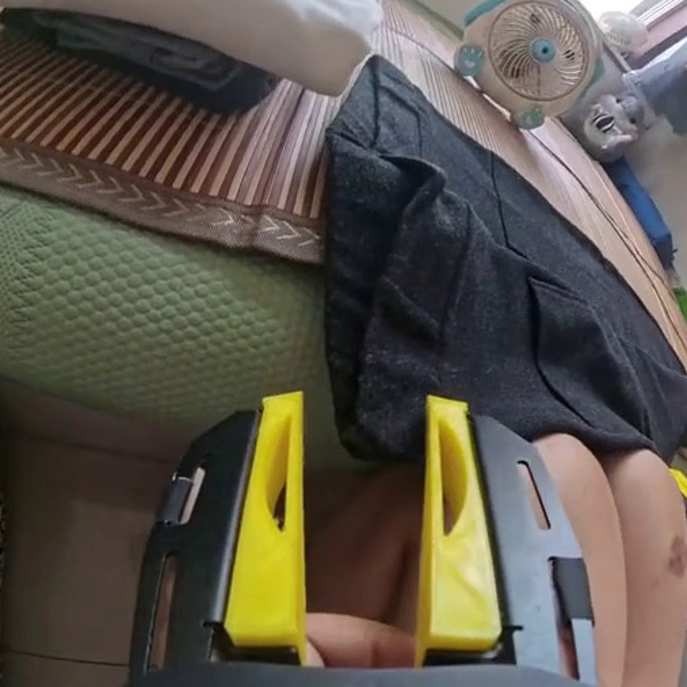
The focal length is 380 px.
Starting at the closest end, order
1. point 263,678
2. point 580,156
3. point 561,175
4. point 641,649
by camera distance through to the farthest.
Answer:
1. point 263,678
2. point 641,649
3. point 561,175
4. point 580,156

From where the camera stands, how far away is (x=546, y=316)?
1.200 feet

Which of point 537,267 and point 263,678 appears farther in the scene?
point 537,267

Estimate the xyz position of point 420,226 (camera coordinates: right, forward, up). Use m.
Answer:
(0.049, 0.247, 0.078)

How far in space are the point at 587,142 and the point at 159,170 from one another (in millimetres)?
2171

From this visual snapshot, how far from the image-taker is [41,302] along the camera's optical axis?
0.181 m

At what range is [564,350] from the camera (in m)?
0.367

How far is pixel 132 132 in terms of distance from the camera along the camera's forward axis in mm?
233

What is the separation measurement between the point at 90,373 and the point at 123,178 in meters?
0.123

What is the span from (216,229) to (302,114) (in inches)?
6.57

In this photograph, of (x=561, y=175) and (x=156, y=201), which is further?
(x=561, y=175)

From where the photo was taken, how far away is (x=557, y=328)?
0.370 m

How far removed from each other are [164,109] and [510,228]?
0.387 m

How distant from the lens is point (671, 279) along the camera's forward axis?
58.62 inches

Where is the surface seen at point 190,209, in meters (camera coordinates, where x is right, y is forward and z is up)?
(-0.096, 0.229, 0.087)

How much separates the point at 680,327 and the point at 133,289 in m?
1.583

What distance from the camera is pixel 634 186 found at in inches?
62.16

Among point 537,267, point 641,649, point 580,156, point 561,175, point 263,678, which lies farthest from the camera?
point 580,156

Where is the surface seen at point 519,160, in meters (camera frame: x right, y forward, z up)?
(0.319, 0.646, 0.359)

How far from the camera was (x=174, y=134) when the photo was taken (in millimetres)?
253

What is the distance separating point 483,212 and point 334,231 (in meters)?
0.248

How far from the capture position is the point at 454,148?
1.458 feet

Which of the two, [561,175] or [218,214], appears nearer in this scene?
[218,214]
